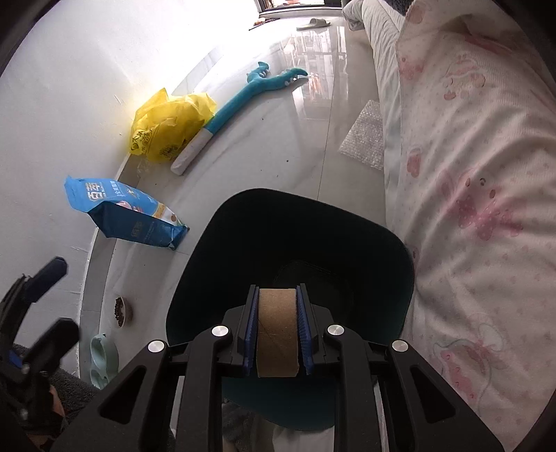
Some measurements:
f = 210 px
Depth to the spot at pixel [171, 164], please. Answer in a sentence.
From where the picture was taken, the spot at pixel [171, 164] is about 27.0 inches away.

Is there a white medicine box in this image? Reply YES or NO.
NO

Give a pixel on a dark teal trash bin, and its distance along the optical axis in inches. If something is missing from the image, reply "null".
[298, 226], 9.5 inches

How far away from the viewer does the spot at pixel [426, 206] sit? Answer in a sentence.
From the look of it, the spot at pixel [426, 206] is 5.4 inches from the camera.

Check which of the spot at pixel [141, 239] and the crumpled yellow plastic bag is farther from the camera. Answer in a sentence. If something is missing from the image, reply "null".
Comparing the spot at pixel [141, 239] with the crumpled yellow plastic bag, the object at greater depth is the crumpled yellow plastic bag.

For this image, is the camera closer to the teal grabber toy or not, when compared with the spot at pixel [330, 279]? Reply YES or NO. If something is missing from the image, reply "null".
NO

